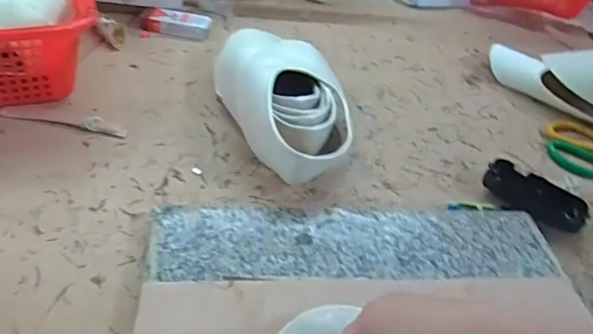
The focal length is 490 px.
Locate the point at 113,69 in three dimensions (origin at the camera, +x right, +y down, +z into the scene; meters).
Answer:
(-0.248, -0.133, 0.648)

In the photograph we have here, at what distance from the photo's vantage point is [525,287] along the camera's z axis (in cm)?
47.3

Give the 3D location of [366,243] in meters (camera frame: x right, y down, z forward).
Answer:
(0.066, 0.072, 0.482)

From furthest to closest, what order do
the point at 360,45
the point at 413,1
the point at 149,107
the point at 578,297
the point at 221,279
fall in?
the point at 413,1 > the point at 360,45 > the point at 149,107 > the point at 578,297 > the point at 221,279

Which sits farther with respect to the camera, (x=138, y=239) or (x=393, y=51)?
(x=393, y=51)

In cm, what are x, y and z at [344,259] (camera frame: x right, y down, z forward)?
(4.4, 8.4, 46.4)

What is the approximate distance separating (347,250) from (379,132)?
21.5 cm

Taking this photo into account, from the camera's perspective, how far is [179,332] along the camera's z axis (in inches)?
15.09

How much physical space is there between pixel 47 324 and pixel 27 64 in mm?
282

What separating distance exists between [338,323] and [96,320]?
19.4 centimetres

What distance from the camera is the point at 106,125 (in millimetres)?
559

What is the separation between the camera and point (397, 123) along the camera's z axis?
2.166 ft

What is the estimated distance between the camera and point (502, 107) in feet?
2.358

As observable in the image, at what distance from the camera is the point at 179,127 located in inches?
23.23

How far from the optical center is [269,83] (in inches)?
21.17

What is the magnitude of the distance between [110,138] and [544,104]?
0.600 meters

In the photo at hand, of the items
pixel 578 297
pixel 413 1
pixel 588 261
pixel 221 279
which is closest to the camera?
pixel 221 279

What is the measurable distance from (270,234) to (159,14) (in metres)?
0.435

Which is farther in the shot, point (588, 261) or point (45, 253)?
point (588, 261)

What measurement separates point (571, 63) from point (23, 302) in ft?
2.333

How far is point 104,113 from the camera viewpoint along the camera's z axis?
0.584 meters

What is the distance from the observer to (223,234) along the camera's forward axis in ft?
1.512
